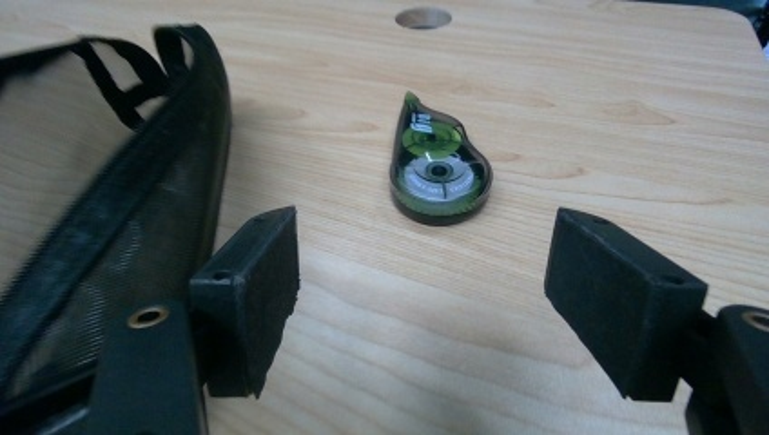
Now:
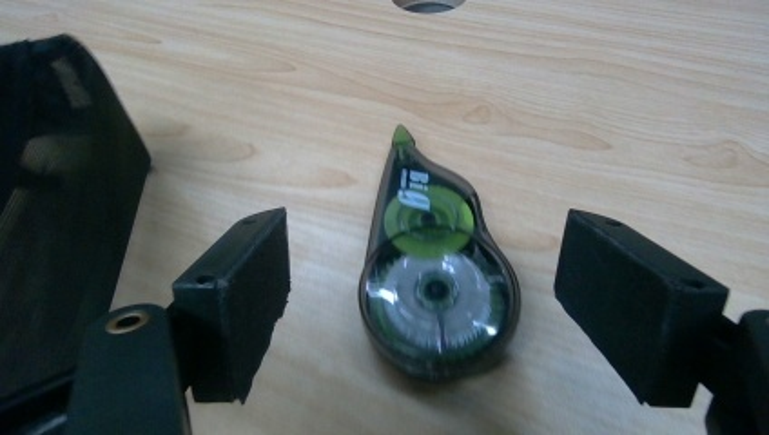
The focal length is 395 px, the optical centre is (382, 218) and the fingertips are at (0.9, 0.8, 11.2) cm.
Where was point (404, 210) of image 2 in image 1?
[415, 133]
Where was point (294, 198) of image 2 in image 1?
[336, 138]
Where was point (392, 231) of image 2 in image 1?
[408, 143]
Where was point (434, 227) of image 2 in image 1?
[435, 140]
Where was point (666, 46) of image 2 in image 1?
[593, 47]
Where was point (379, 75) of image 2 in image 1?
[390, 67]
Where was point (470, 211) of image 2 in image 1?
[458, 133]
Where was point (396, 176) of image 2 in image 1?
[408, 116]
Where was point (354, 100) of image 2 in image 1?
[373, 82]
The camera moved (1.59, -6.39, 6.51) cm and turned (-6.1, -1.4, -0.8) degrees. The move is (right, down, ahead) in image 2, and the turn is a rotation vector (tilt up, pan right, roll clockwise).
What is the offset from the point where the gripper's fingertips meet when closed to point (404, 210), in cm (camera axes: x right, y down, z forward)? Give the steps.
In image 1: (415, 133)
Lens distortion: small
With the camera's turn undone = (415, 133) rotated by (6.1, 1.4, 0.8) degrees = (427, 88)
Shift in y = 88 - 210 = -122 px
Pixels from centre = 88 - 218 = -130 px
Depth = (focal length * move down - pixels from centre * move ahead) / shift = (395 * (-6.39) - (-130) * 6.51) / (-122) = (-2524.05 - (-846.3)) / (-122) = -1677.75 / (-122) = 13.8 cm
Right of the camera = (x - centre x) * depth / focal length = (404 - 382) * 13.8 / 395 = 0.8 cm
Down from the camera = (y - centre y) * depth / focal length = (210 - 218) * 13.8 / 395 = -0.3 cm
Offset = (right, down, depth) - fingertips = (0.8, -0.3, 13.8) - (0.9, 0.8, 11.2) = (-0.1, -1.1, 2.6) cm
Would the fingertips close on that exact spot? no
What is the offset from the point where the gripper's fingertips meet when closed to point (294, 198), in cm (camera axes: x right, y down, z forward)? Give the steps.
In image 1: (336, 138)
Lens distortion: small
With the camera's turn undone = (336, 138) rotated by (6.1, 1.4, 0.8) degrees = (346, 93)
Shift in y = 93 - 198 = -105 px
Pixels from centre = 93 - 218 = -125 px
Depth = (focal length * move down - pixels from centre * move ahead) / shift = (395 * (-6.39) - (-125) * 6.51) / (-105) = (-2524.05 - (-813.75)) / (-105) = -1710.3 / (-105) = 16.3 cm
Right of the camera = (x - centre x) * depth / focal length = (294 - 382) * 16.3 / 395 = -3.6 cm
Down from the camera = (y - centre y) * depth / focal length = (198 - 218) * 16.3 / 395 = -0.8 cm
Offset = (right, down, depth) - fingertips = (-3.6, -0.8, 16.3) - (0.9, 0.8, 11.2) = (-4.5, -1.6, 5.1) cm
Would the fingertips close on that exact spot? no
